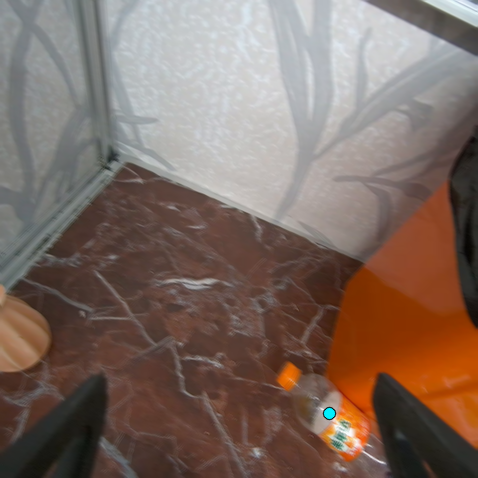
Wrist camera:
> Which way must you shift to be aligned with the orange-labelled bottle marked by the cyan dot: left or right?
The lateral correction needed for the orange-labelled bottle marked by the cyan dot is to the right.
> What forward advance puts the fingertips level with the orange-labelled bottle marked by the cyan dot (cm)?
Depth-wise, along the approach, the orange-labelled bottle marked by the cyan dot lies in front of the fingers by 13.8 cm.
